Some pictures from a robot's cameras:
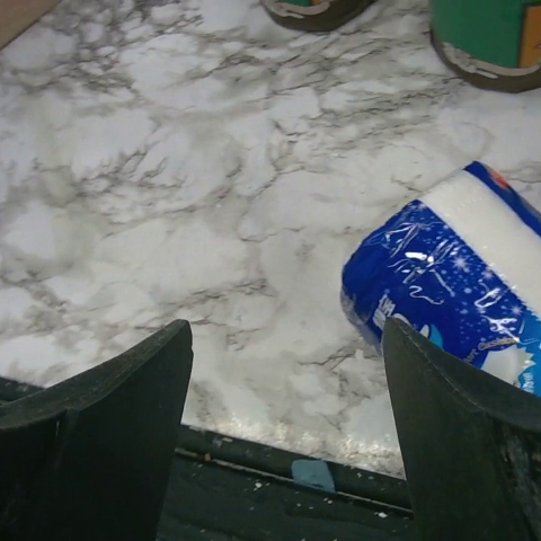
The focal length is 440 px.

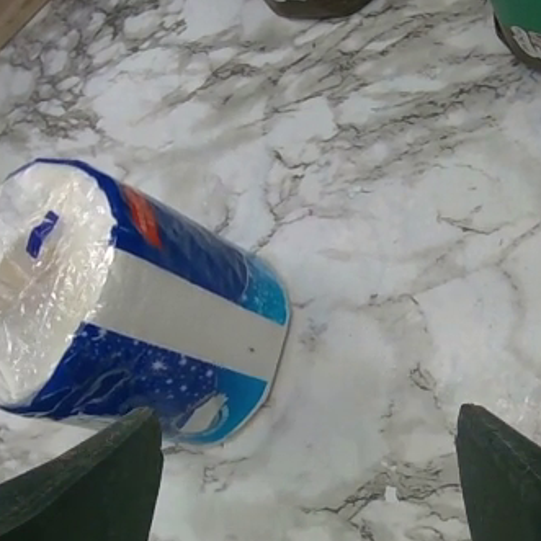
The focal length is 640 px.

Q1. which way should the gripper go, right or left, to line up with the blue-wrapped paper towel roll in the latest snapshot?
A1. left

